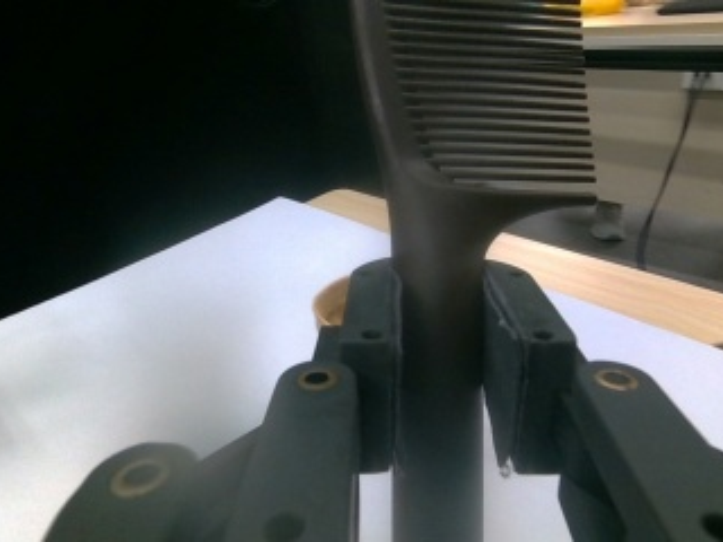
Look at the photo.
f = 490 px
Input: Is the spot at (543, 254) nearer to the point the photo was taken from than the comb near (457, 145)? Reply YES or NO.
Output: NO
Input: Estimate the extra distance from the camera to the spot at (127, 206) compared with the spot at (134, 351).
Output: 0.264 m
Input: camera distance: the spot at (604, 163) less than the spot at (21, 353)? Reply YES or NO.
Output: NO
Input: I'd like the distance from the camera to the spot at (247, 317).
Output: 0.449 m
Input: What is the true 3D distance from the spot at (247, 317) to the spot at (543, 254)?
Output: 0.302 m
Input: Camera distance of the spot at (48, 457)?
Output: 0.340 m
